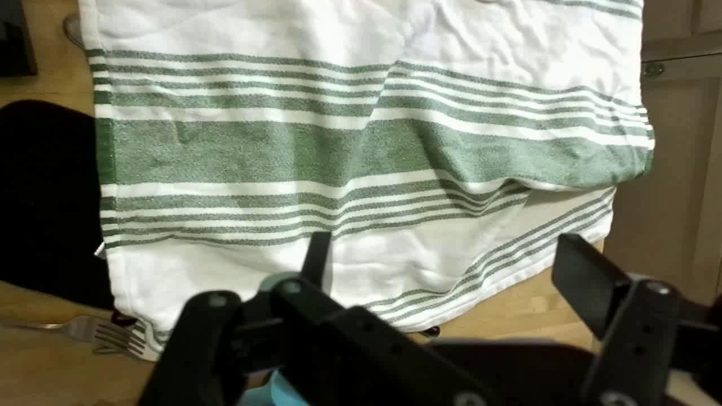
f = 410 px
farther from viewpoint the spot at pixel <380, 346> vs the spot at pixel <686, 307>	the spot at pixel <686, 307>
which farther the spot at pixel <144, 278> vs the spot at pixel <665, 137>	the spot at pixel <665, 137>
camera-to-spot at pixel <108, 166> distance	35.3 centimeters
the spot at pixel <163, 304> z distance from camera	37.7 centimeters
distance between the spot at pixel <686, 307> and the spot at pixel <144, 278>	38.6 centimeters
